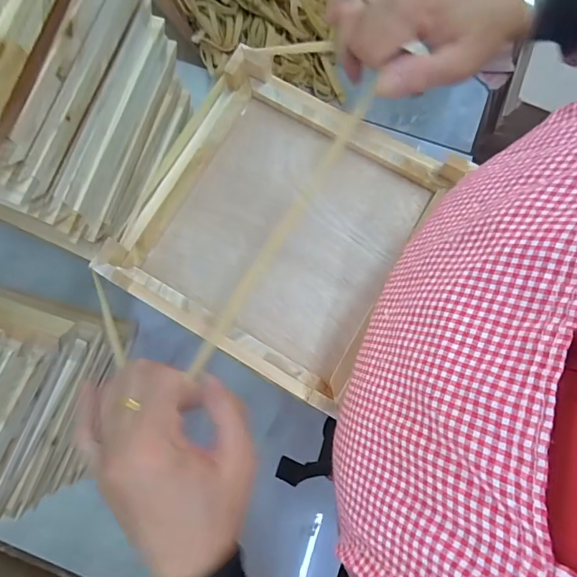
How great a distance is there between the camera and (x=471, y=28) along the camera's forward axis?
28.1 cm

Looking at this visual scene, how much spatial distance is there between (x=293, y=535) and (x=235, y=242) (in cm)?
48.2

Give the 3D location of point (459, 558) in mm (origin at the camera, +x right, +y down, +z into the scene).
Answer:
(59, 93, 147)

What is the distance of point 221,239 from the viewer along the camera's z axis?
0.326 meters

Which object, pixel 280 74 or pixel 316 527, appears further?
pixel 280 74

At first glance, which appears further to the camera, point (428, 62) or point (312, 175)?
point (312, 175)

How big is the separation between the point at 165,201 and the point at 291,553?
0.527 meters

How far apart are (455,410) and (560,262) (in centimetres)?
6.8

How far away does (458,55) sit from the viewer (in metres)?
0.284

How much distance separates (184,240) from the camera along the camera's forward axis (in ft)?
1.069

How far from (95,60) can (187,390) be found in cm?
28.2

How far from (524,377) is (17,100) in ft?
1.108

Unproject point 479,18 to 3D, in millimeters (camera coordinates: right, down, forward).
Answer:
(125, -178, 281)

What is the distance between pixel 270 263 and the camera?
319mm

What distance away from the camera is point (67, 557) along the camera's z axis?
62.2 cm

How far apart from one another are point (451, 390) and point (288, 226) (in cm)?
19.1

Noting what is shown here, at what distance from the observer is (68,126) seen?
0.348m

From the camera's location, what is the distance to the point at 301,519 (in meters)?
0.614

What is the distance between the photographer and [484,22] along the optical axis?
0.927 feet

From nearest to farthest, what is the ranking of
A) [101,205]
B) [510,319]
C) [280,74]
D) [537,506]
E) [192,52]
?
[537,506], [510,319], [101,205], [280,74], [192,52]

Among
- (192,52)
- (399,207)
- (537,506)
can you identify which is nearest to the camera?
(537,506)

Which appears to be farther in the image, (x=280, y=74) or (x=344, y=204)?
(x=280, y=74)

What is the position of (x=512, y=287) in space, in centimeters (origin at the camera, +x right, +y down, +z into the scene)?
(8.9, 0.0, 17.0)
